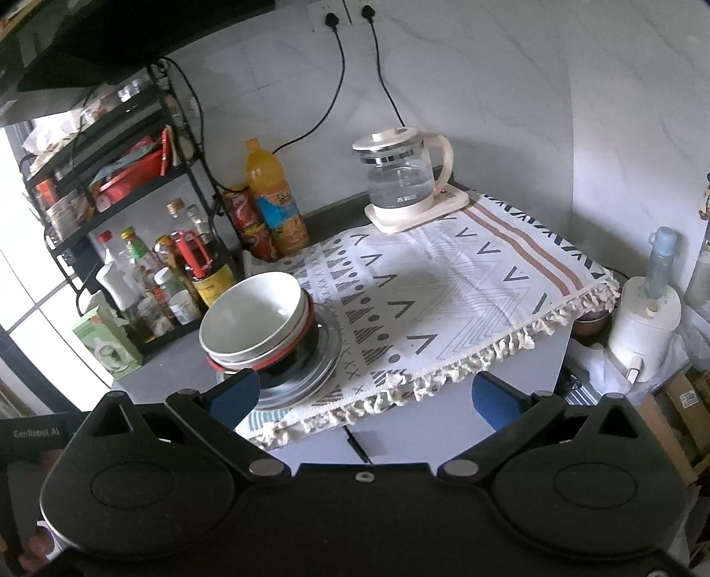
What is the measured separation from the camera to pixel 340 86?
658 millimetres

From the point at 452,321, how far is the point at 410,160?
13.91 inches

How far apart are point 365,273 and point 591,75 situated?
98.2 centimetres

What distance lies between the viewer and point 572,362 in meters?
0.813

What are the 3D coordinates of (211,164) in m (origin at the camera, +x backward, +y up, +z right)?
(-0.662, 0.297, -0.357)

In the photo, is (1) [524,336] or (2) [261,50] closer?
(1) [524,336]

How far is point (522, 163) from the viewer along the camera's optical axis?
0.932 meters

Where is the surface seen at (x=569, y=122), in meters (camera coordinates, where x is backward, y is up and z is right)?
(-0.890, 0.604, 0.727)

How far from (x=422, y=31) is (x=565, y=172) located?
74.5cm

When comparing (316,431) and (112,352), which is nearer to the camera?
(316,431)

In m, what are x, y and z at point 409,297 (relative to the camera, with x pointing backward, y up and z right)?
(-0.544, -0.009, 0.074)

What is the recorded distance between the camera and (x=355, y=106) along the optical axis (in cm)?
69.8

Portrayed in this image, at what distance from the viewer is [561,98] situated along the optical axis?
828 mm

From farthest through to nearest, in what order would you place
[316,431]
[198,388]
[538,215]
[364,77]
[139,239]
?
[538,215] → [364,77] → [139,239] → [198,388] → [316,431]

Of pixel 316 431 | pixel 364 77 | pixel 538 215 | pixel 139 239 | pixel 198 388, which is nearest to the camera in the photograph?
pixel 316 431

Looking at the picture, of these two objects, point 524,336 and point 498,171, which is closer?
point 524,336

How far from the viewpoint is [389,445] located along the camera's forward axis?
1.895ft

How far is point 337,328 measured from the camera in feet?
1.552

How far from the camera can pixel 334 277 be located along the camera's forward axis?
0.644 m

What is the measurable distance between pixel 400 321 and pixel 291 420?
8.73 inches

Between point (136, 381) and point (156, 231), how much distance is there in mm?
361

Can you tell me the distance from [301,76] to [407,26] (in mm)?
297

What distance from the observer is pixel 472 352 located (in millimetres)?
435
